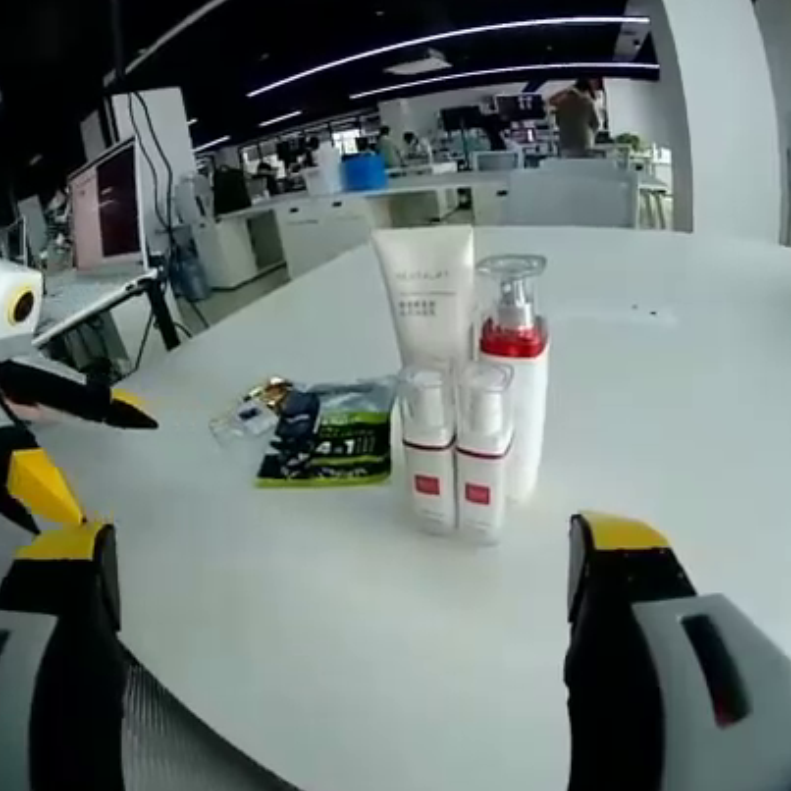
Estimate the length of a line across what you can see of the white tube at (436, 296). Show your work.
Real size ≈ 4.9 cm
Edges: (389, 296), (472, 296)
Size in pixels = 472 − 389 = 83 px
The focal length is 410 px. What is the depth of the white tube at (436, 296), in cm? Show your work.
Distance from the camera = focal length × real size ÷ size in pixels = 410 × 4.9 ÷ 83 = 24.2 cm
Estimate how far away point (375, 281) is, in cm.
78.4
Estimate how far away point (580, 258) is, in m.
0.699
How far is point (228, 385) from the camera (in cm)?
50.7
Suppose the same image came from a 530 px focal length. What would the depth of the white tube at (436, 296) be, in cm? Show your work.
Distance from the camera = focal length × real size ÷ size in pixels = 530 × 4.9 ÷ 83 = 31.3 cm
